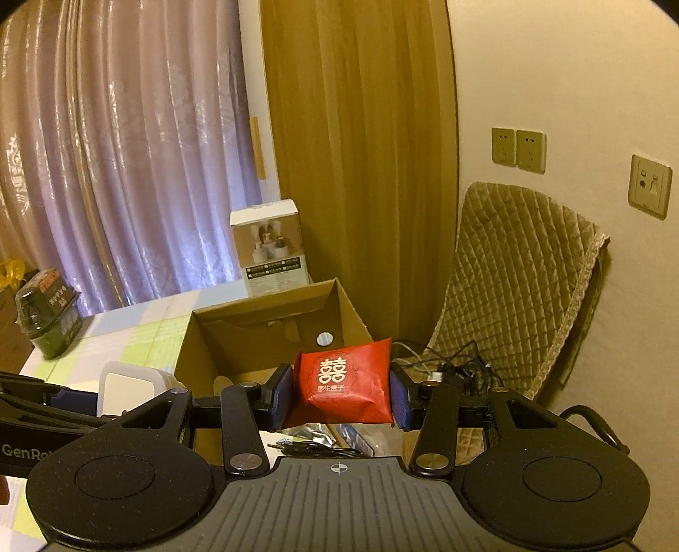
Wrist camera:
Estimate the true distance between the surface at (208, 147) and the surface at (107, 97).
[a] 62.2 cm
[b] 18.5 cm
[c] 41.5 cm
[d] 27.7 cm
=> [a]
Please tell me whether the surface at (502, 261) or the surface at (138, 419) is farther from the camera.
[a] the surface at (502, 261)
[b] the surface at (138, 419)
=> [a]
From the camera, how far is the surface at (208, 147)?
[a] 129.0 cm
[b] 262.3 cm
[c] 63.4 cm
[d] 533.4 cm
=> [a]
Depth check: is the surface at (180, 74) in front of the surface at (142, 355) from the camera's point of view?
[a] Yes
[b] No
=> [b]
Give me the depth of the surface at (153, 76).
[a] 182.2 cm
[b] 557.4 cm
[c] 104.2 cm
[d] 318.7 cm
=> [c]
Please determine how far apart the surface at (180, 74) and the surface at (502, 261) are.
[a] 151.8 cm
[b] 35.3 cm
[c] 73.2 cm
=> [a]
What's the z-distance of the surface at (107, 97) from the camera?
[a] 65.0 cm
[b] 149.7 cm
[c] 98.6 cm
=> [c]
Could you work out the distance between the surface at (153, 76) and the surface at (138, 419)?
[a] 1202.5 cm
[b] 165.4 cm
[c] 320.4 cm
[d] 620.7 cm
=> [b]
